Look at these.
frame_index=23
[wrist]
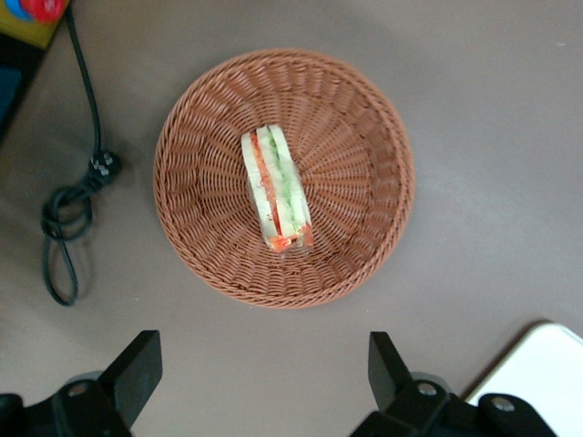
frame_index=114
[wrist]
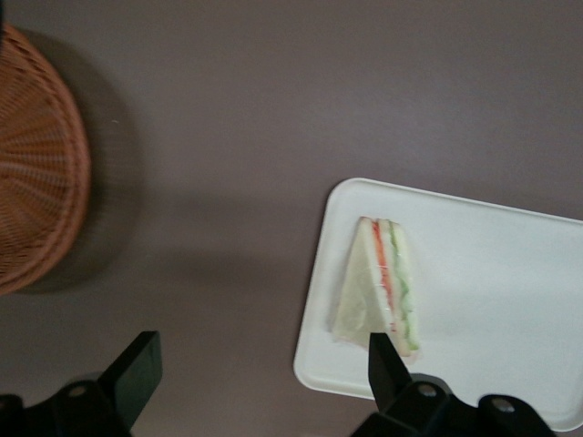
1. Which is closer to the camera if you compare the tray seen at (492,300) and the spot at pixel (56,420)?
The spot at pixel (56,420).
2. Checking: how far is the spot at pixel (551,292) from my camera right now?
16.3in.
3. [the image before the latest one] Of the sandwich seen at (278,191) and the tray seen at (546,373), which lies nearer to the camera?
The sandwich.
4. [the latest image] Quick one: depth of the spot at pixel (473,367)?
17.1in.
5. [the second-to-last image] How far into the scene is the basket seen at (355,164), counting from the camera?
17.0in.
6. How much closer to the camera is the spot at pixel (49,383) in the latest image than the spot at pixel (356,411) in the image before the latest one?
2.8in.
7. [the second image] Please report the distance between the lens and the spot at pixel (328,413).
17.8in.
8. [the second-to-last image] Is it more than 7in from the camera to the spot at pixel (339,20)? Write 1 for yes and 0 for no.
1
